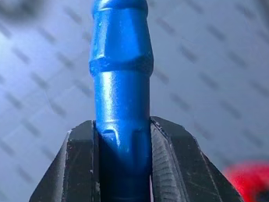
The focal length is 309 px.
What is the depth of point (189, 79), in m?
0.241
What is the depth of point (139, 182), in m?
0.090
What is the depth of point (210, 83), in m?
0.239
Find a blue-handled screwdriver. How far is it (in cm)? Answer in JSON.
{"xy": [119, 69], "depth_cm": 9.5}
